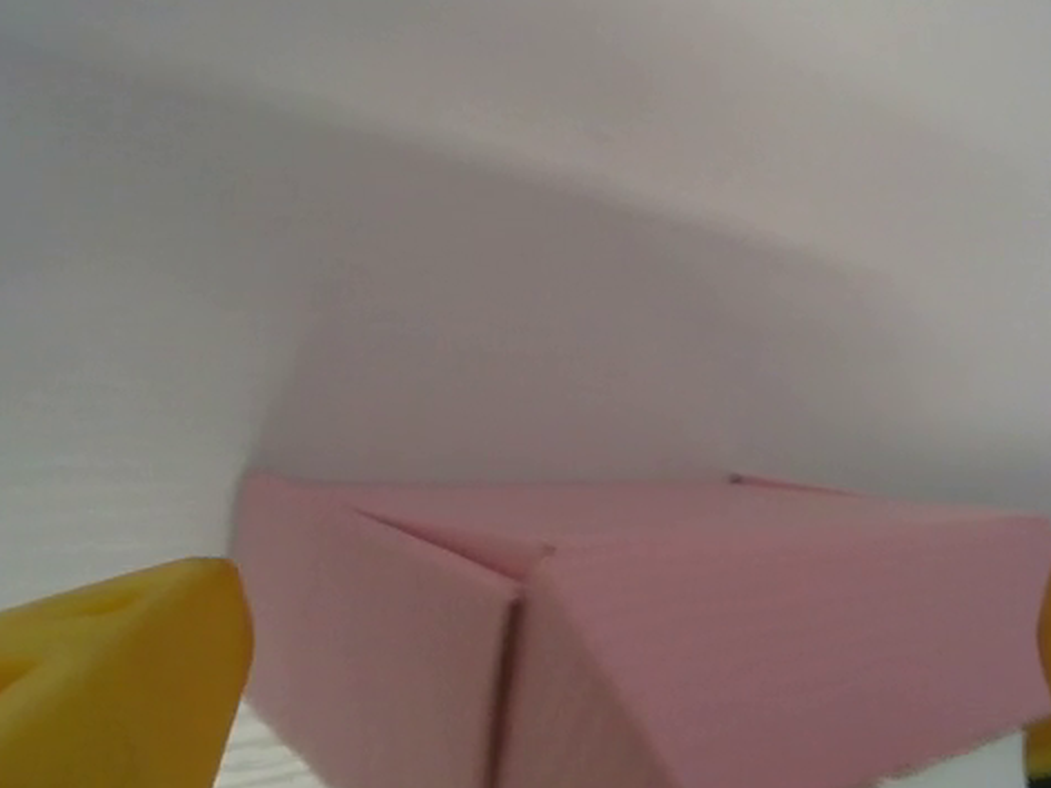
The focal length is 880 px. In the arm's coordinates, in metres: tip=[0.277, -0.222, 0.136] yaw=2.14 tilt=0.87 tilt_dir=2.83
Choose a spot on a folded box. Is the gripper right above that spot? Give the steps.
Folded box: at (782, 633)
Where the gripper would land: (537, 556)
Gap right in the image ≈ 0.031 m
Gap up in the image ≈ -0.013 m
Image right, in the arm's axes = (cos(yaw), sin(yaw)) = (cos(2.14), sin(2.14)) = (-0.539, 0.842)
Image up, in the arm's axes = (-sin(yaw), cos(yaw)) = (-0.842, -0.539)
Move = gap right × image right + gap up × image up = 0.031 × (-0.539, 0.842) + (-0.013) × (-0.842, -0.539) = (-0.006, 0.033) m
New position = tip + move = (0.277, -0.222) + (-0.006, 0.033) = (0.271, -0.189) m
Distance to move = √((-0.006)² + 0.033²) = 0.034 m
Lined up (within 0.02 m)? 0.034 ≥ 0.02, so no
